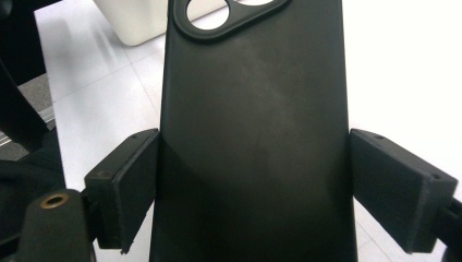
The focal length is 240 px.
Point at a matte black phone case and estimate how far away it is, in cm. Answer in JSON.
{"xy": [254, 198], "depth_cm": 7.9}
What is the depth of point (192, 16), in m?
0.328
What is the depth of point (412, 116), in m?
0.216
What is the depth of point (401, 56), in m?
0.256
